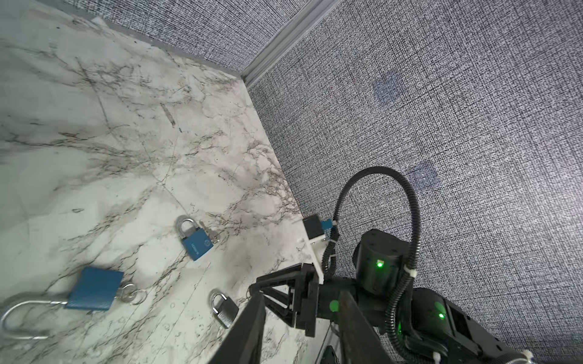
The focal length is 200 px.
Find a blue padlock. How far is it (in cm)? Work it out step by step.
Location: (197, 241)
Endpoints: (180, 216), (208, 250)
Span in the image = √((208 − 180)² + (250 − 216)²) = 44 px
Real span ≈ 6.6 cm
Depth = focal length × real span ÷ span in the image = 200 × 6.6 ÷ 44 = 30.0 cm
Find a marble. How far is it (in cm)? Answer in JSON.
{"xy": [134, 143], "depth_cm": 30.9}
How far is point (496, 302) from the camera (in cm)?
51.4
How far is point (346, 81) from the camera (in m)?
0.570
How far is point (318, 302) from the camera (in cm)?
28.4
